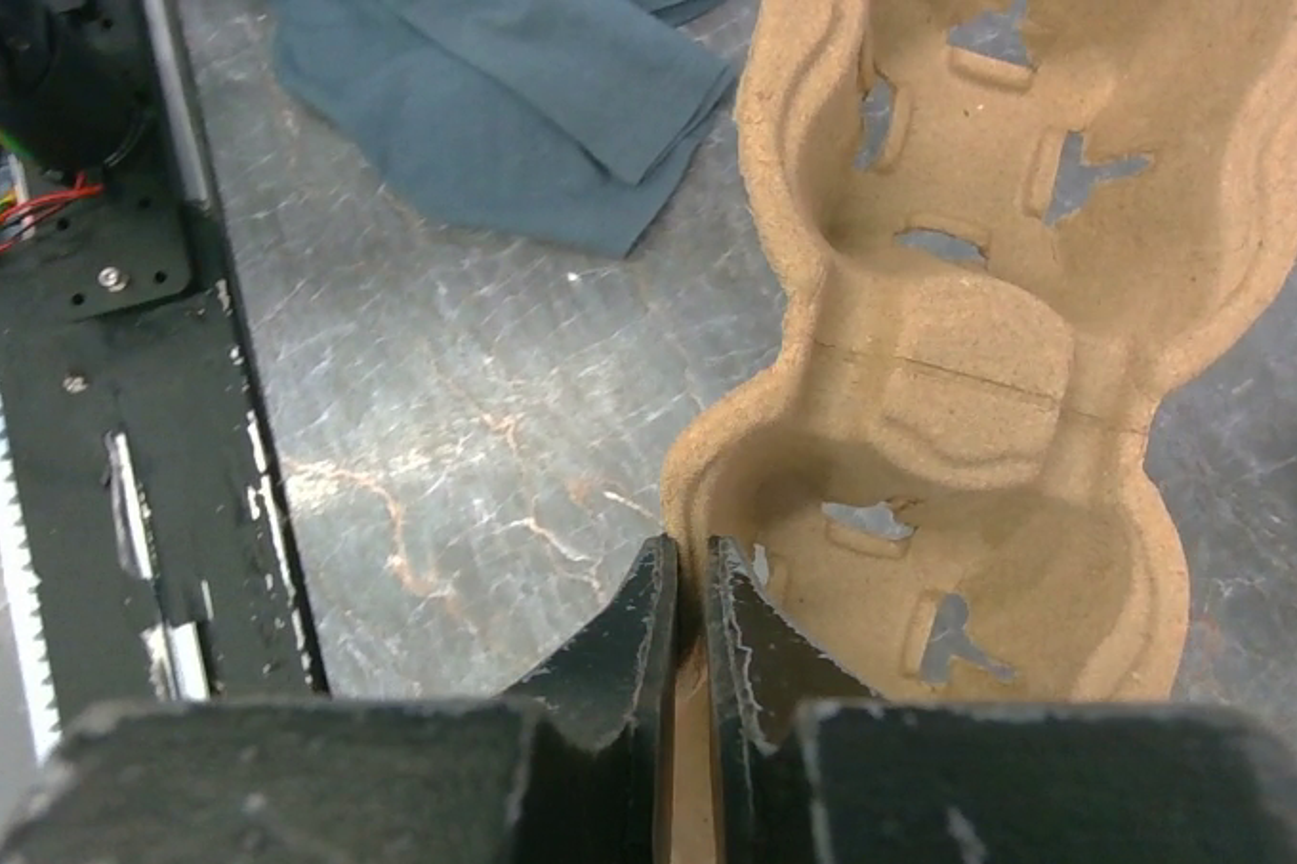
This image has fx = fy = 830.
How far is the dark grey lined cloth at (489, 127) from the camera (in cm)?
40.6
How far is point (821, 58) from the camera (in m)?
0.145
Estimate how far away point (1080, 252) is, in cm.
17.6
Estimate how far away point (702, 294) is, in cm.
41.0
